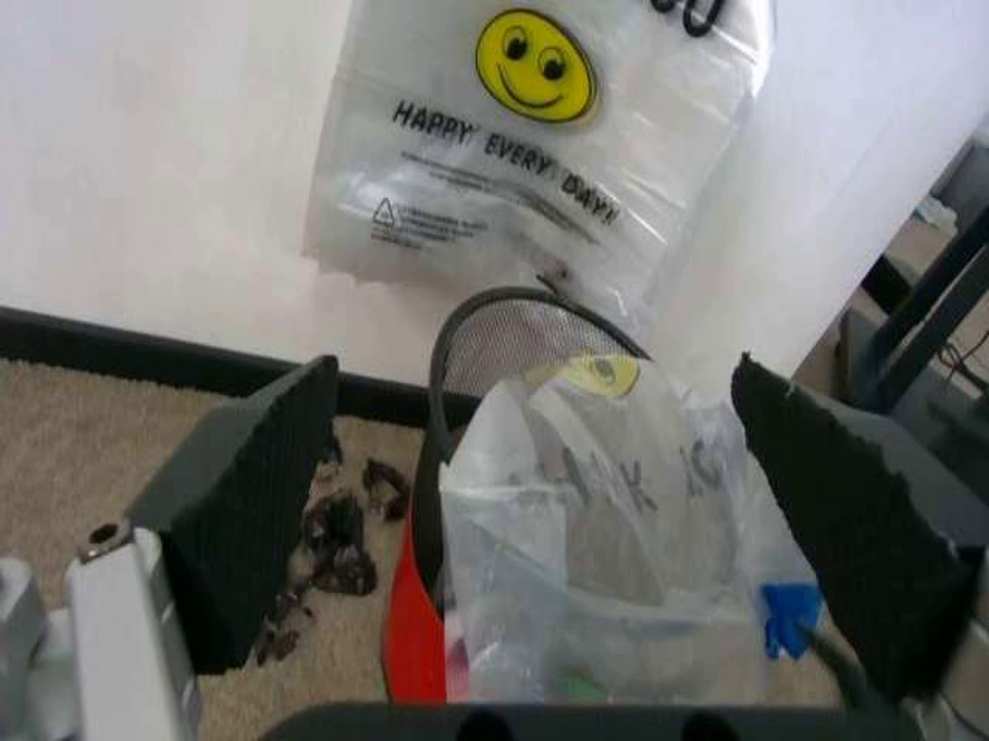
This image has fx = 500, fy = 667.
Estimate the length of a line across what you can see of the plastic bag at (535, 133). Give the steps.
True size ≈ 30.1 cm
Edge pixels: (331, 95), (715, 167)
Size in pixels = √((715 - 331)² + (167 - 95)²) = 391 px
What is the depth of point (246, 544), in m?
0.081
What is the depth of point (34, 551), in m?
0.428
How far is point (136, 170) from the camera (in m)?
0.441
